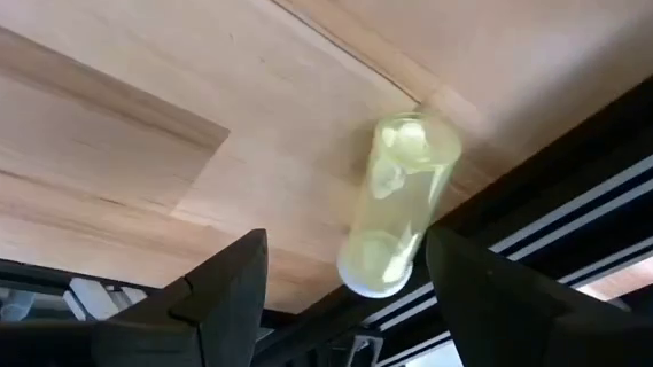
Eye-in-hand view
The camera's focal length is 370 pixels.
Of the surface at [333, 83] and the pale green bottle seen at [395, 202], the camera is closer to the surface at [333, 83].
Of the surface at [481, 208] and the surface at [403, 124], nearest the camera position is the surface at [403, 124].
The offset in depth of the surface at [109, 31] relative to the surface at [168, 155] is -1.1 inches.
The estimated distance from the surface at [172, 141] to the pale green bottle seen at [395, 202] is 2.6 inches.
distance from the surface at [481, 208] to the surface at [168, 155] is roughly 4.1 inches
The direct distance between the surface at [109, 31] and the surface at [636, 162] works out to 5.3 inches.
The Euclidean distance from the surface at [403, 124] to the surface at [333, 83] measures 1.0 inches.
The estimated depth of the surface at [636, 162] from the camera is 4.0 inches.
